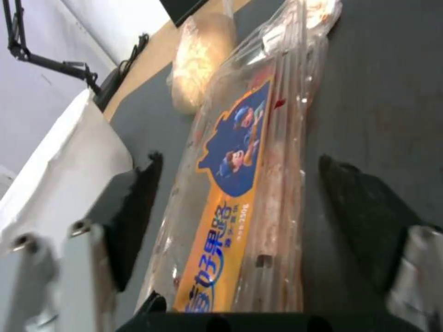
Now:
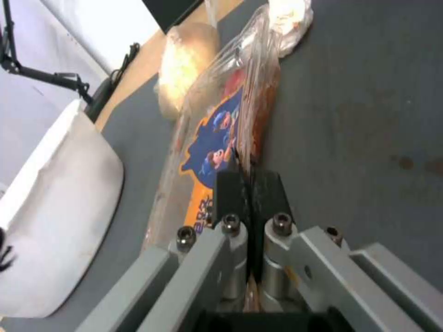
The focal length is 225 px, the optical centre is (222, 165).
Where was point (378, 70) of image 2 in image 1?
[423, 68]
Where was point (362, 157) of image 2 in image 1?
[406, 165]
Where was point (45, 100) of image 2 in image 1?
[53, 89]
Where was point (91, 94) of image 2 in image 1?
[99, 84]
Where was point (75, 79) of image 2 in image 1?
[84, 68]
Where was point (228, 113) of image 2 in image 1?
[251, 110]
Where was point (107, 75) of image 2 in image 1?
[115, 66]
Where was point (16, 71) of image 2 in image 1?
[25, 58]
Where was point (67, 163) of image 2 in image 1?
[77, 155]
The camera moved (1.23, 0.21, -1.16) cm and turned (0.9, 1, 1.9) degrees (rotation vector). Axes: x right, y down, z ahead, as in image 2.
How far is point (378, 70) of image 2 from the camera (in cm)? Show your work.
In image 1: (423, 68)
Lens distortion: small, but non-square pixels can throw off triangulation
Depth ≈ 14.5 cm
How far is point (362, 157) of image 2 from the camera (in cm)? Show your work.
In image 1: (406, 165)
Lens distortion: small
Without the rotation = (406, 165) rotated by (-0.9, -1, -1.9) degrees = (399, 163)
Shift in x = 399 - 362 = 37 px
Pixels from centre = 399 - 222 = 177 px
Depth = (focal length * move right - pixels from centre * move ahead) / shift = (225 * 1.23 - 177 * (-1.16)) / 37 = (276.75 - (-205.32)) / 37 = 482.07 / 37 = 13.0 cm
